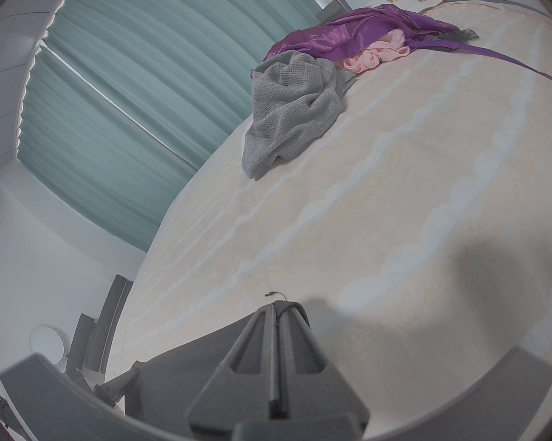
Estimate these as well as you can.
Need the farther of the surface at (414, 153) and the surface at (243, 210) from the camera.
The surface at (243, 210) is the more distant one.
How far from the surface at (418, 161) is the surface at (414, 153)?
About 0.4 inches.
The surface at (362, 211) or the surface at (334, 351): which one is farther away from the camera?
The surface at (362, 211) is deeper.
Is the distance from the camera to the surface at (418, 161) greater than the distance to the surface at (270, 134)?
no
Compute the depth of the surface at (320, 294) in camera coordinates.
It's 4.0 inches away.
